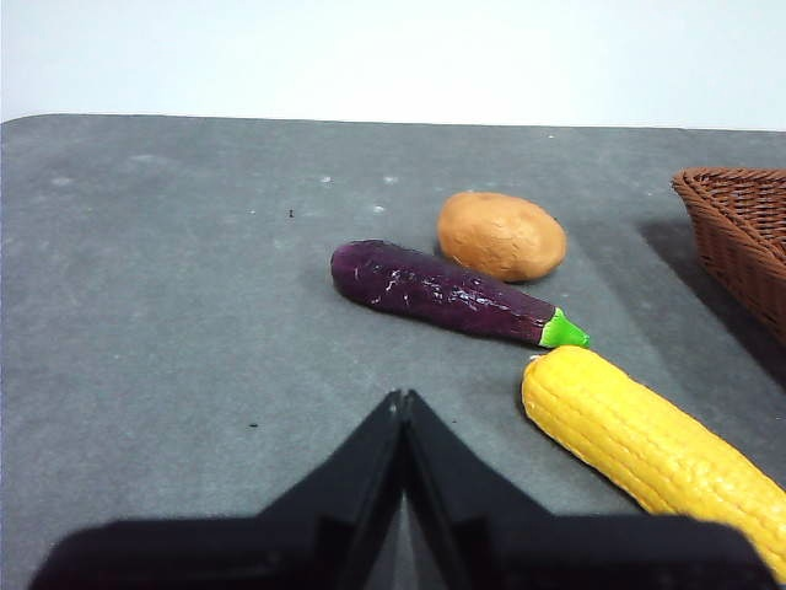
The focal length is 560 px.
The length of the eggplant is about 7 inches.
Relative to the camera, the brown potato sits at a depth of 15 inches.
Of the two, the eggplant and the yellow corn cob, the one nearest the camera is the yellow corn cob.
